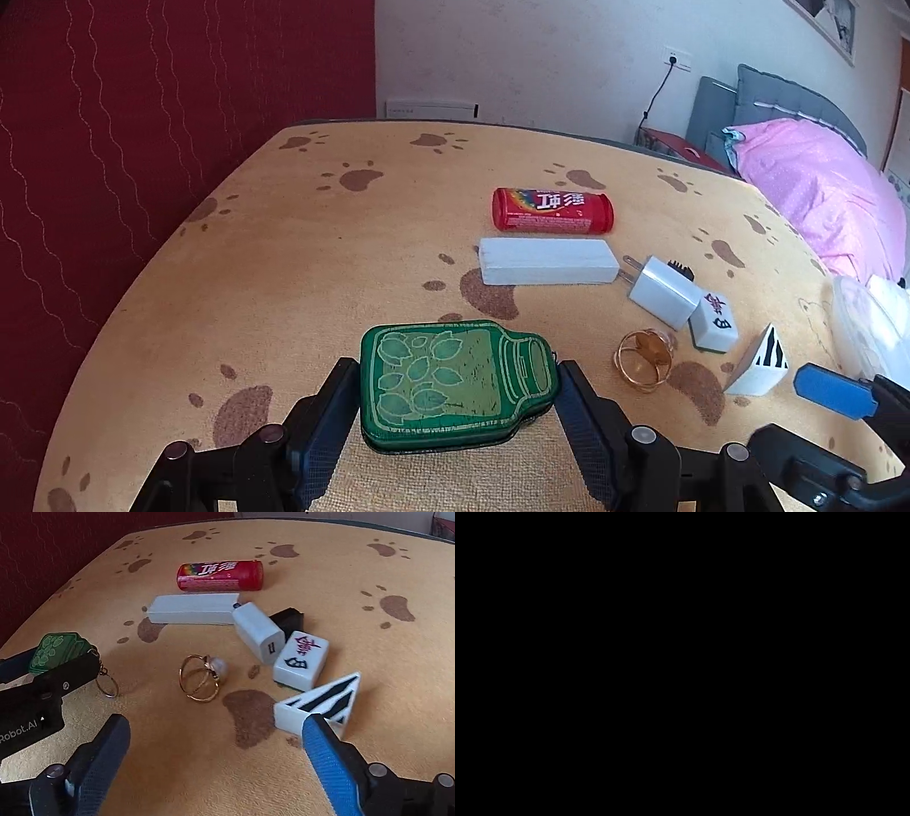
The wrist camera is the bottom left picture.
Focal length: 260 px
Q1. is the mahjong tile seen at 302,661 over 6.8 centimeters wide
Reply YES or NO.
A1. NO.

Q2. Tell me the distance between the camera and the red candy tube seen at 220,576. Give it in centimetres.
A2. 26.3 centimeters.

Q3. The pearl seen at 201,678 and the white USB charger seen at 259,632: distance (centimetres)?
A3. 5.7 centimeters.

